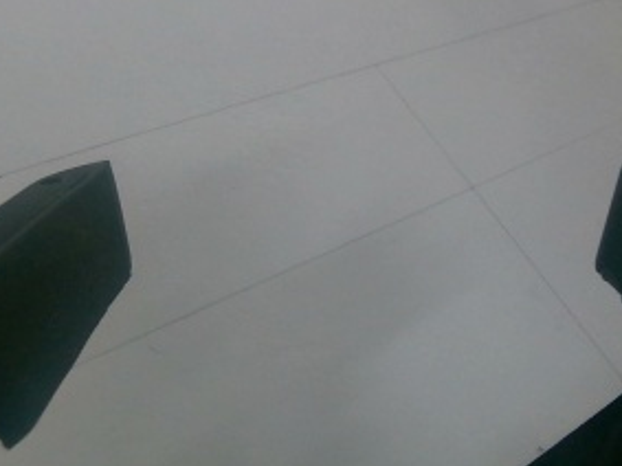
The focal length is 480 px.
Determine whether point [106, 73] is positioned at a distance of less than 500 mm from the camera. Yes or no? Yes
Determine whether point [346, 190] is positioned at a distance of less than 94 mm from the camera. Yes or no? No
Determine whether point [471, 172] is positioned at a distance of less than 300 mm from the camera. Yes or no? Yes
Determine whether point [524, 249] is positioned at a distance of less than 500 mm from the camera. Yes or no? Yes
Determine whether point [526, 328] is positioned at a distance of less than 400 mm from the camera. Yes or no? Yes
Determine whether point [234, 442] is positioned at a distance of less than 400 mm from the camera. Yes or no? Yes
